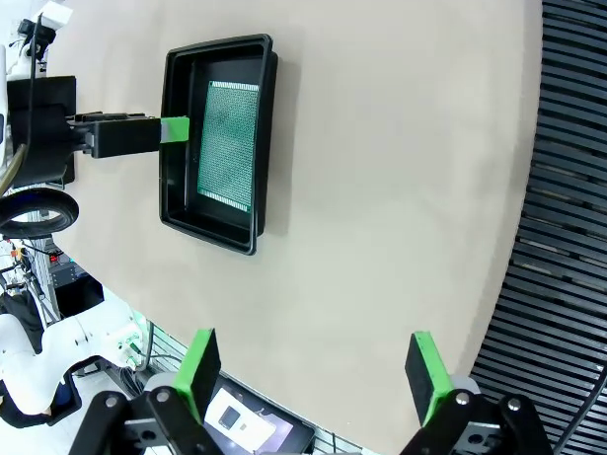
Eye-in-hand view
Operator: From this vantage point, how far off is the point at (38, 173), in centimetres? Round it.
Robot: I'd say 22 centimetres.
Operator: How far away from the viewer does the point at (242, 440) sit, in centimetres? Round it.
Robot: Approximately 55 centimetres.
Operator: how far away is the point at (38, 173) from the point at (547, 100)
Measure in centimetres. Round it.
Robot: They're about 36 centimetres apart.
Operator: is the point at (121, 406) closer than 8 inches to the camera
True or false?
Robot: True.
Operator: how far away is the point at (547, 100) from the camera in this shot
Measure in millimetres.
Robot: 166 millimetres from the camera.
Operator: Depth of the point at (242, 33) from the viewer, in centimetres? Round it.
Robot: Maybe 30 centimetres.
